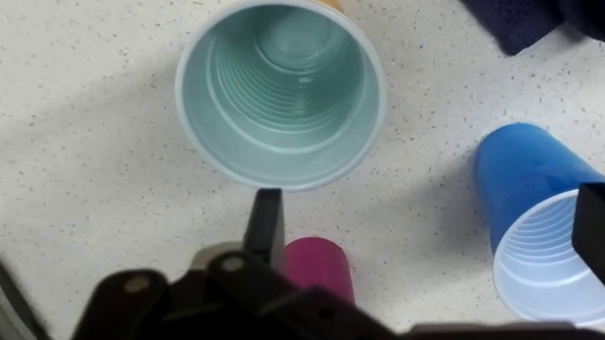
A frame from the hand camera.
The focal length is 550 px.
closest to cam between the green cup at pixel 285,100 and the magenta at pixel 319,263?

green cup

depth from camera for pixel 455,260
Give it in centimeters.

42.8

Does the camera see pixel 477,229 at a greater distance than pixel 506,4? Answer yes or no.

Yes.

Looking at this photo, would you say pixel 524,59 is nearer to the camera than pixel 483,253? Answer yes or no.

Yes.

How far are the magenta at pixel 319,263 and pixel 492,131 from each other in centimeters?

15.4

How far away does pixel 492,131 sit from the point where this was shot in centimeters?

37.4

How far is the green cup at pixel 285,100 located from pixel 455,260 in centimeters?

20.3

what depth is pixel 0,173 at
Give it in centimeters.

41.2

